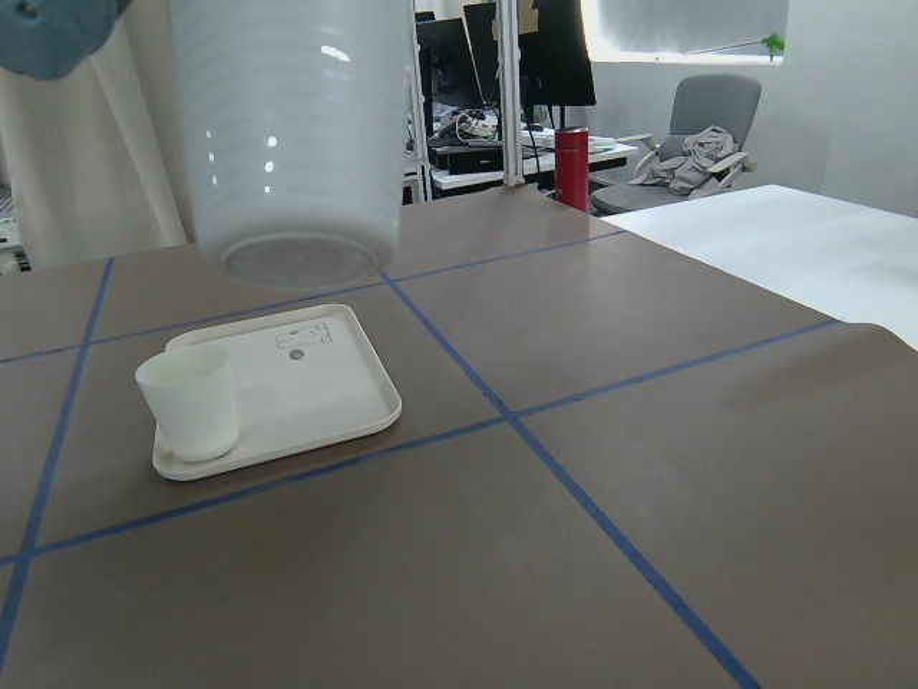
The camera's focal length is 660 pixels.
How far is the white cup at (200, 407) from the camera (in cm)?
59.0
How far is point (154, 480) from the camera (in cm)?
56.3
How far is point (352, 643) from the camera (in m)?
0.397
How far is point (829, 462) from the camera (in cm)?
51.1
